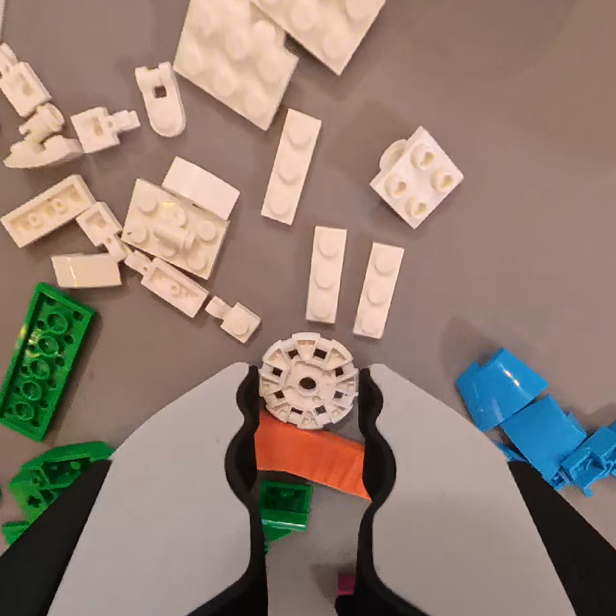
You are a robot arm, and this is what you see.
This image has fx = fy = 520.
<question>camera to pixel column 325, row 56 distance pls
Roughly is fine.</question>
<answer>0.12m.</answer>
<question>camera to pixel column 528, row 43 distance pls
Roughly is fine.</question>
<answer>0.12m.</answer>
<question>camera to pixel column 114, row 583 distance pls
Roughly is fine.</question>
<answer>0.07m.</answer>
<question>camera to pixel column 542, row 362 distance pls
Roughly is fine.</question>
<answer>0.14m.</answer>
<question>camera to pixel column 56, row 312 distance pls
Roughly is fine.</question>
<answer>0.14m.</answer>
